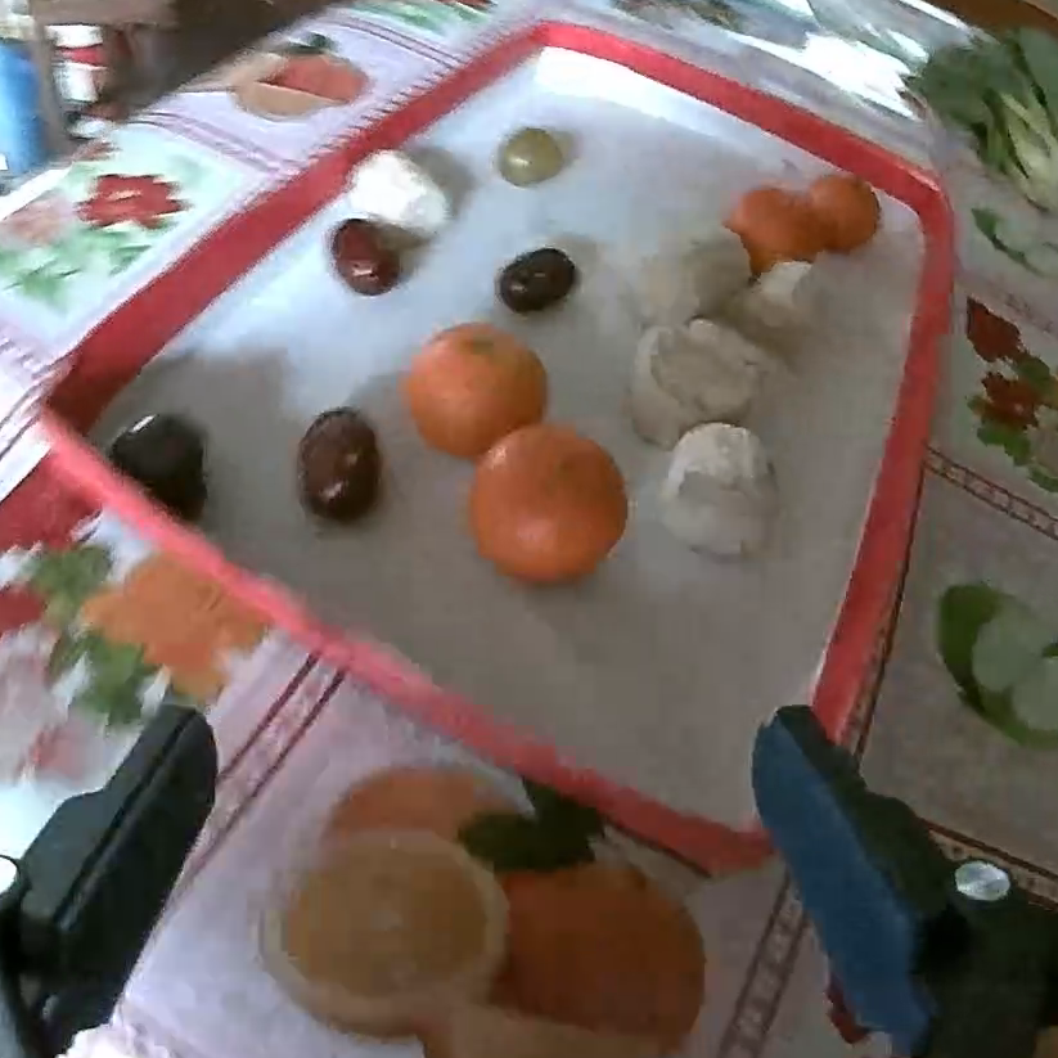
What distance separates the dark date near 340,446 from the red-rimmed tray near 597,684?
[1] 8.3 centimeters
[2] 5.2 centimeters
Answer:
1
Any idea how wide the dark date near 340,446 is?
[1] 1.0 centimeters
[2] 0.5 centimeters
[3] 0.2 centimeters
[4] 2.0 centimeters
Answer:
4
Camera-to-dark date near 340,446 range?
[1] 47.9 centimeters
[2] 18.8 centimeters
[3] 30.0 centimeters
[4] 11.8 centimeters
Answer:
2
